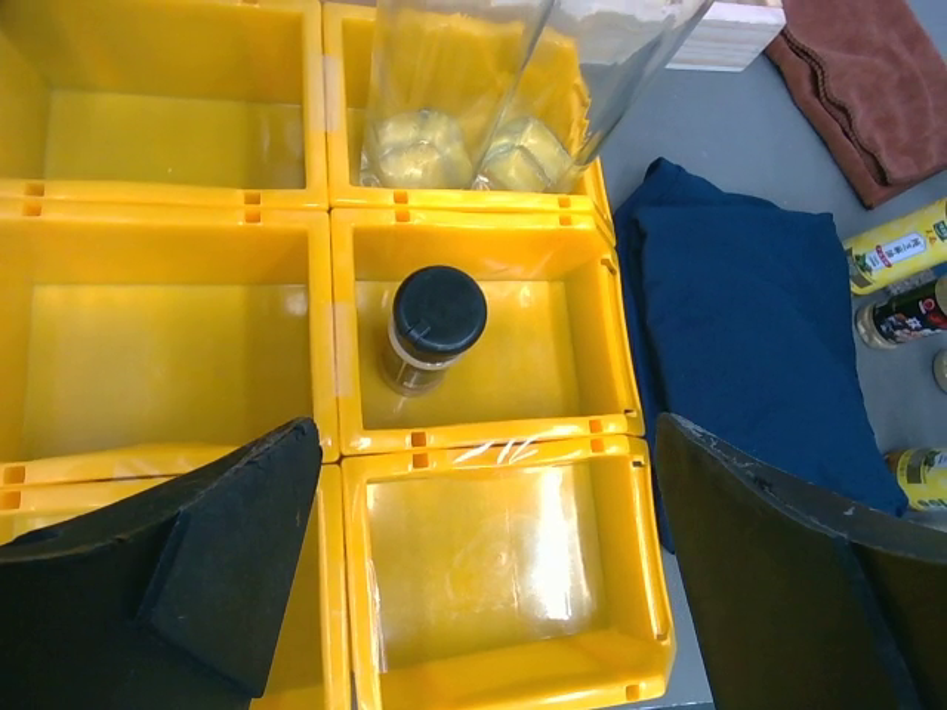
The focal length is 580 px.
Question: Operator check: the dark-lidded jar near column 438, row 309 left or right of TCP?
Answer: left

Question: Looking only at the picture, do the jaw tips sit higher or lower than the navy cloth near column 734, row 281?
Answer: lower

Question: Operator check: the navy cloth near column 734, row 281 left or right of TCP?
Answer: right

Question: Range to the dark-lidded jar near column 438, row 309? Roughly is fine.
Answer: 25 cm

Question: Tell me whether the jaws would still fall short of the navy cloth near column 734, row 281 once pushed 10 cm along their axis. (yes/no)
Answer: yes

